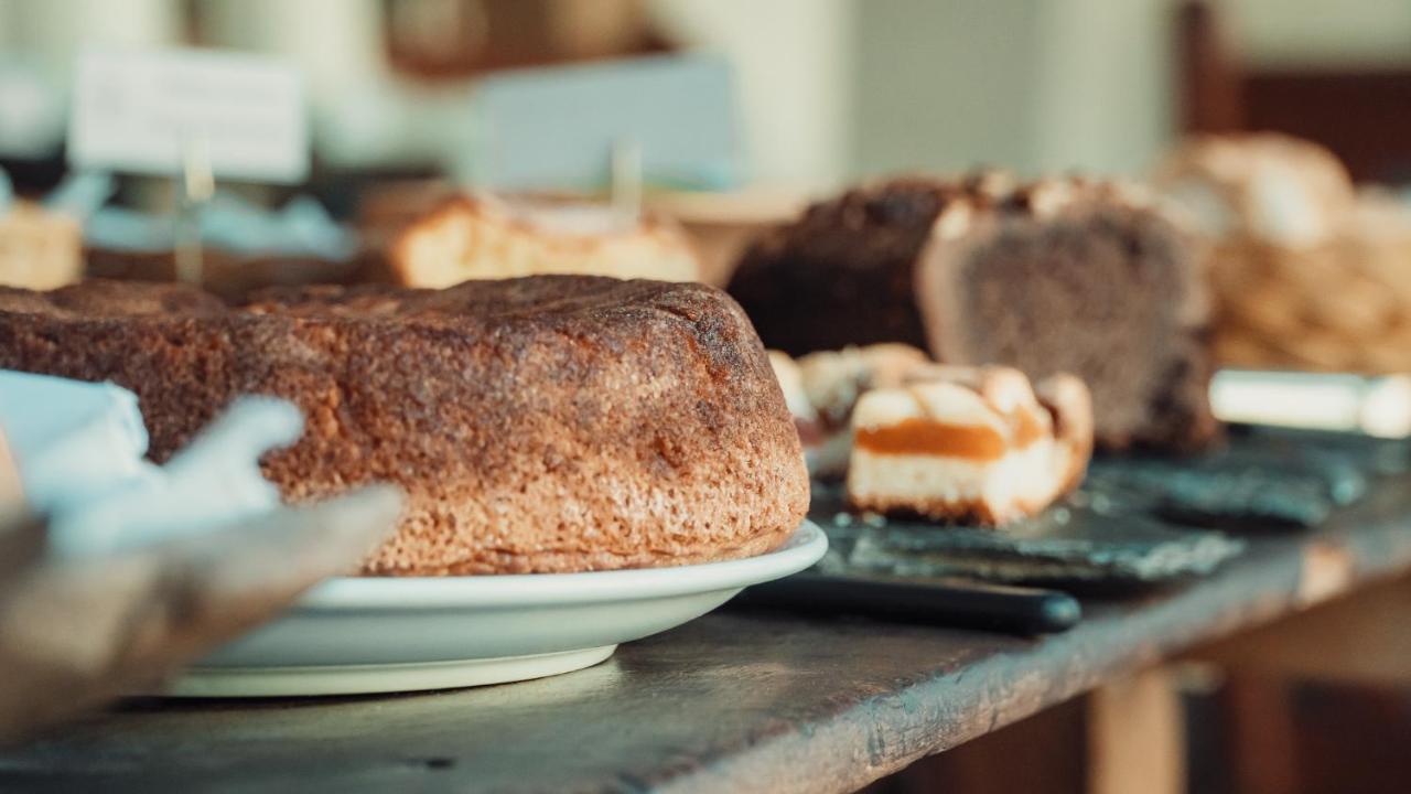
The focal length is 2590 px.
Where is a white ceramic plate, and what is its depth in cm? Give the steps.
Location: (472, 629)
Edge pixels: (172, 685), (821, 556)
Size in pixels = sqrt((821 - 172)^2 + (685 - 556)^2) = 662 px
Physical size: about 18.1 cm
Distance from the camera = focal length * physical size / size in pixels = 2590 * 18.1 / 662 = 70.8 cm
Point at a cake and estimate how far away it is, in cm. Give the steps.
Location: (1005, 291)
Edge pixels: (760, 245), (1208, 333)
Size in pixels = sqrt((1208 - 760)^2 + (333 - 245)^2) = 457 px
Physical size: about 21.4 cm
Distance from the camera = focal length * physical size / size in pixels = 2590 * 21.4 / 457 = 121.3 cm
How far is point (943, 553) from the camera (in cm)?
91.4
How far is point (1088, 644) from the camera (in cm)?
86.4
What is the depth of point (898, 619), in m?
0.843
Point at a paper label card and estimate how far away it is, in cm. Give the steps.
Location: (610, 117)
Edge pixels: (480, 129), (736, 120)
Size in pixels = sqrt((736 - 480)^2 + (129 - 120)^2) = 256 px
Physical size: about 14.0 cm
Distance from the camera = focal length * physical size / size in pixels = 2590 * 14.0 / 256 = 141.6 cm
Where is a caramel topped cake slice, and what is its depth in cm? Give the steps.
Location: (970, 446)
Edge pixels: (851, 460), (1091, 431)
Size in pixels = sqrt((1091 - 851)^2 + (460 - 431)^2) = 242 px
Physical size: about 9.0 cm
Distance from the camera = focal length * physical size / size in pixels = 2590 * 9.0 / 242 = 96.3 cm
